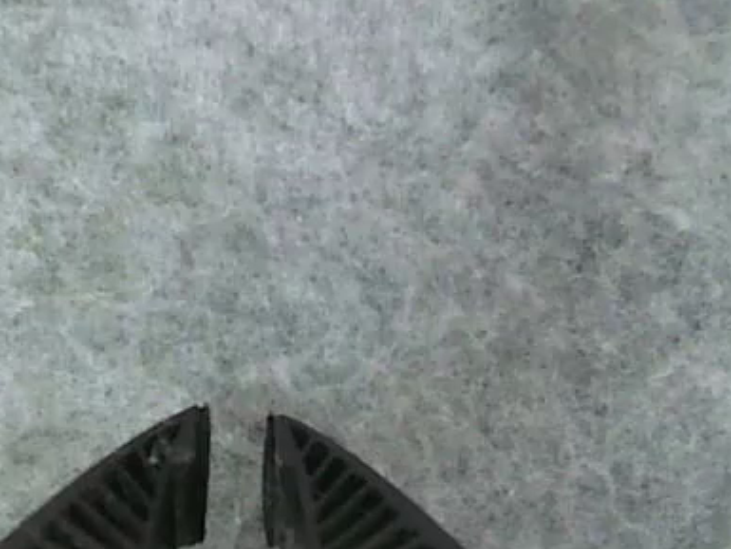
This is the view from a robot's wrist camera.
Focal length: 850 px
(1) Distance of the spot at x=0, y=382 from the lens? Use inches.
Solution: 5.0
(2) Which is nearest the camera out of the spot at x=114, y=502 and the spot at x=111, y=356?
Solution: spot at x=114, y=502
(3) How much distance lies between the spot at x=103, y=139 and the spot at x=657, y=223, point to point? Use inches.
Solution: 3.7
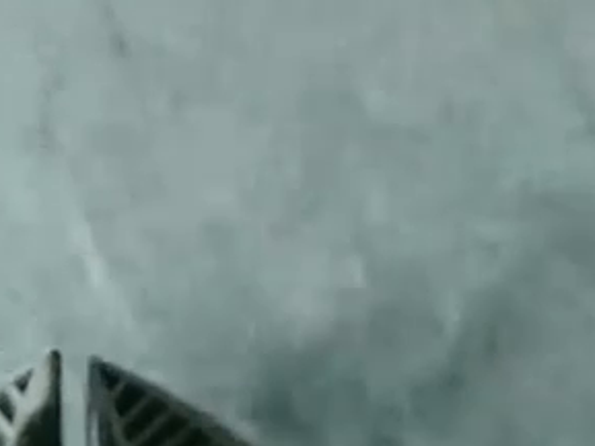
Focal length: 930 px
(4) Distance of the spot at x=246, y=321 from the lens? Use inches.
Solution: 6.9
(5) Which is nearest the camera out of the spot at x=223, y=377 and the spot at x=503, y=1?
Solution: spot at x=223, y=377
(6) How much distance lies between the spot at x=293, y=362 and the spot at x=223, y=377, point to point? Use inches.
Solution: 0.5
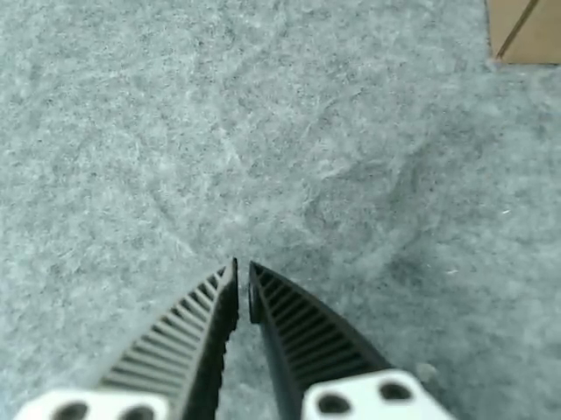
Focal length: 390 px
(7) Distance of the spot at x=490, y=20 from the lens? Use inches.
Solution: 7.5
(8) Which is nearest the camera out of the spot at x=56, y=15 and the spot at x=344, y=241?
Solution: spot at x=344, y=241
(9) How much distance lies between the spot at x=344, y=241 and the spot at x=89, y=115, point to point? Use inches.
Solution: 5.6
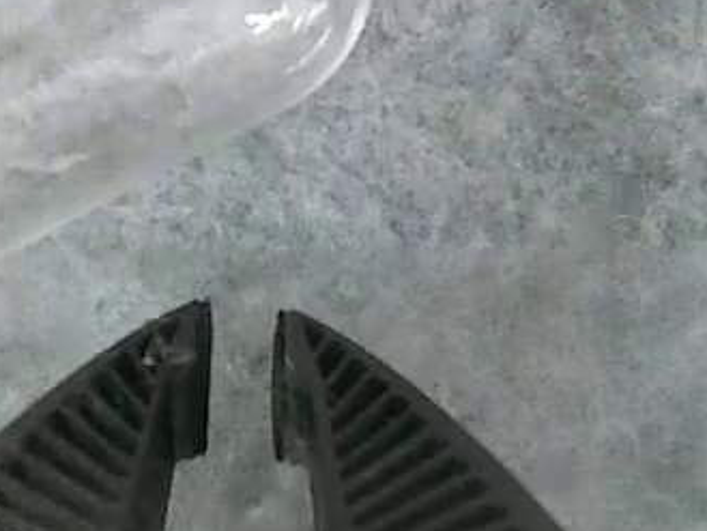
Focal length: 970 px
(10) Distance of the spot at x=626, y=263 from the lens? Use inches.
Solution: 5.9
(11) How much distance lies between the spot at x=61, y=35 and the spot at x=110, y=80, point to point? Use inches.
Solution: 0.4
